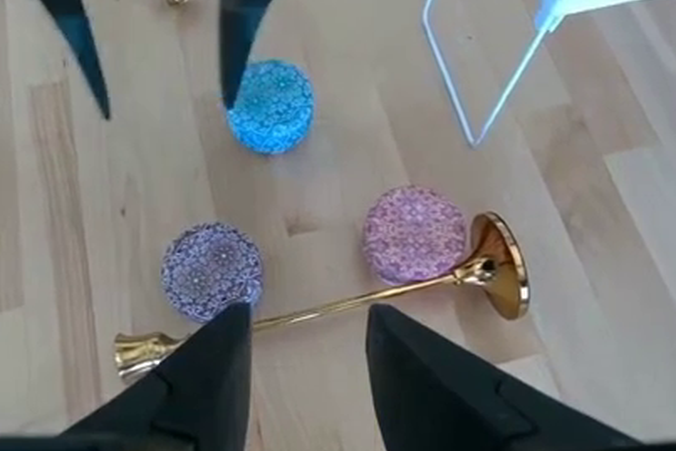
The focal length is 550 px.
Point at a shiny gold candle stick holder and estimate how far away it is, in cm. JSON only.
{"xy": [492, 270], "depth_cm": 32.1}
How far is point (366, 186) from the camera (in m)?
0.393
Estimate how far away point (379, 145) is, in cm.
40.4
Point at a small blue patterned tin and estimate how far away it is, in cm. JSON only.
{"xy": [272, 113], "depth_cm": 37.1}
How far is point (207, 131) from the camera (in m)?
0.414
